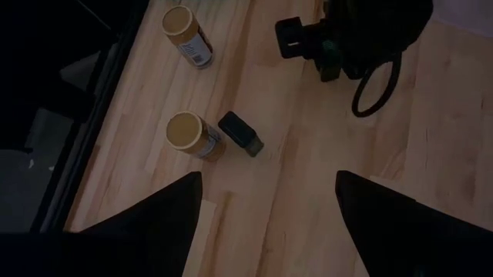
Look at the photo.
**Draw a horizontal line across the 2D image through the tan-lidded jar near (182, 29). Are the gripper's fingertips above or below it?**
below

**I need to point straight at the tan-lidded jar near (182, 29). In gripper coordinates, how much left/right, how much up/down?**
119 millimetres left, 88 millimetres up

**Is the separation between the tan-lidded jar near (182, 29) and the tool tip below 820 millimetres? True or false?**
true

